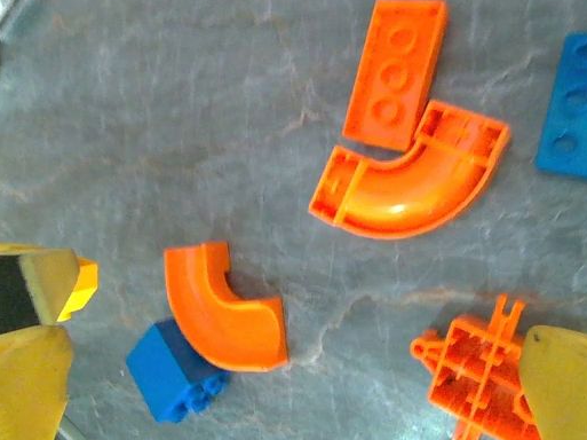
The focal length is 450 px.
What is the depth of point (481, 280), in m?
0.180
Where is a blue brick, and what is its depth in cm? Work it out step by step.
Position in the image: (174, 368)
Edge pixels: (137, 344), (205, 408)
Apparent size = sqrt((205 - 137)**2 + (408 - 344)**2) = 93 px
Real size ~ 4.9 cm
Depth = focal length * real size / apparent size = 450 * 4.9 / 93 = 23.7 cm
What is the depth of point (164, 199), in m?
0.283
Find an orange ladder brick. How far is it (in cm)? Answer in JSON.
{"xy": [485, 372], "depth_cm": 15.4}
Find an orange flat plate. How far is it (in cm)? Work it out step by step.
Position in the image: (395, 72)
Edge pixels: (361, 60), (433, 79)
Apparent size = sqrt((433 - 361)**2 + (79 - 60)**2) = 74 px
Real size ~ 3.3 cm
Depth = focal length * real size / apparent size = 450 * 3.3 / 74 = 20.1 cm
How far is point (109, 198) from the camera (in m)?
0.313
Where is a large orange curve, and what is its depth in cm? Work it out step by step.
Position in the image: (411, 181)
Edge pixels: (320, 219), (508, 128)
Apparent size = sqrt((508 - 320)**2 + (219 - 128)**2) = 209 px
Real size ~ 8.4 cm
Depth = focal length * real size / apparent size = 450 * 8.4 / 209 = 18.1 cm
